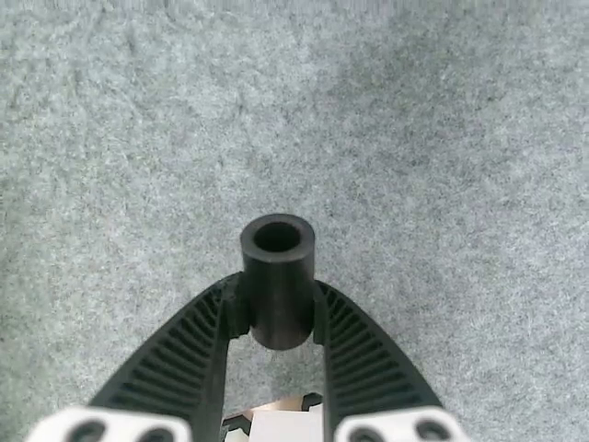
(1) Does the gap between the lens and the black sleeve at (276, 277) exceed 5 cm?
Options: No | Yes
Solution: Yes
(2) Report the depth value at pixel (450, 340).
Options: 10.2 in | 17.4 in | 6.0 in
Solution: 10.2 in
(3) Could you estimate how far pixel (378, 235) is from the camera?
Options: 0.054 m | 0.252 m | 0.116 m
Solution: 0.252 m
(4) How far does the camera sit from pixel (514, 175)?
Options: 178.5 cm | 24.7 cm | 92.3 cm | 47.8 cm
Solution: 24.7 cm
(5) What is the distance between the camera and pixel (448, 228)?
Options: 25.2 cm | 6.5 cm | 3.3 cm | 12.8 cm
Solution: 25.2 cm
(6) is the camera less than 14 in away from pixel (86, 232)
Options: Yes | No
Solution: Yes
